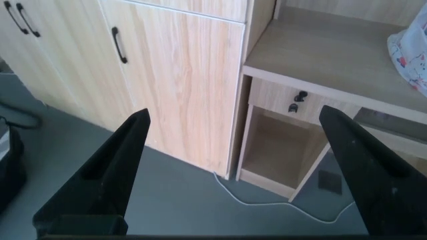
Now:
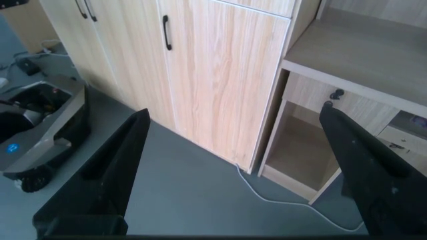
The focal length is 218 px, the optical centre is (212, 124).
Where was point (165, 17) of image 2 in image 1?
[115, 28]
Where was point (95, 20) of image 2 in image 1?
[38, 35]
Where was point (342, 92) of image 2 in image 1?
[305, 94]
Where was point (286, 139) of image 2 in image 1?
[260, 139]
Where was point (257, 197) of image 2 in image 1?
[238, 203]
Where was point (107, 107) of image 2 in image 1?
[68, 127]
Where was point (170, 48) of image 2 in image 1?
[125, 61]
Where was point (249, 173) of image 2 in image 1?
[226, 178]
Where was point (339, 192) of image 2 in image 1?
[316, 185]
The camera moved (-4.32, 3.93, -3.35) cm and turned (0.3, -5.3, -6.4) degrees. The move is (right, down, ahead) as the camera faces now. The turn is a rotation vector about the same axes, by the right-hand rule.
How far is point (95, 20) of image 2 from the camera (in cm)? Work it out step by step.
In image 1: (38, 35)
Lens distortion: small
Corrected for the turn = (38, 35) rotated by (-0.3, 5.3, 6.4) degrees = (79, 25)
Parallax in x = 79 − 95 = -16 px
Pixels from centre = 79 − 212 = -133 px
Depth = (focal length × move right − pixels from centre × move ahead) / parallax = (218 × (-4.32) − (-133) × (-3.35)) / (-16) = (-941.76 − 445.55) / (-16) = -1387.31 / (-16) = 86.7 cm
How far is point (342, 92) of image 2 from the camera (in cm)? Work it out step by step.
In image 1: (305, 94)
Lens distortion: small
Corrected for the turn = (305, 94) rotated by (-0.3, 5.3, 6.4) degrees = (333, 106)
Parallax in y = 106 − 92 = 14 px
Pixels from centre = 106 − 124 = -18 px
Depth = (focal length × move down − pixels from centre × move ahead) / parallax = (218 × 3.93 − (-18) × (-3.35)) / 14 = (856.74 − 60.3) / 14 = 796.44 / 14 = 56.9 cm
